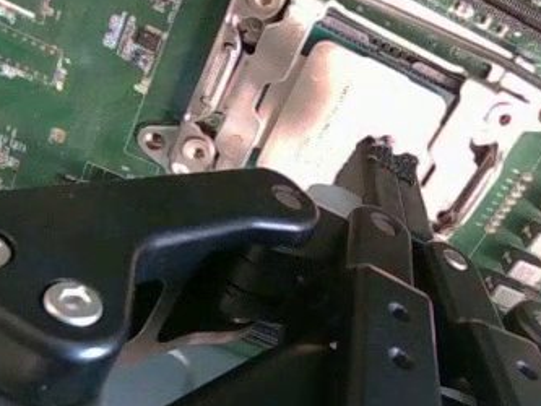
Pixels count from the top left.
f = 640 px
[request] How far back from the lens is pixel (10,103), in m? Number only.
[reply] 0.186
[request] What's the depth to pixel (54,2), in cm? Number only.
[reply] 17.1
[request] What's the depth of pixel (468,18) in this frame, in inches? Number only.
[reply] 6.3
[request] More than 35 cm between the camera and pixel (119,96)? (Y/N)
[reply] N
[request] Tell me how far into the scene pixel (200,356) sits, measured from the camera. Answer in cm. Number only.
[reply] 21.4
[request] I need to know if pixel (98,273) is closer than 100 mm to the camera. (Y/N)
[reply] Y
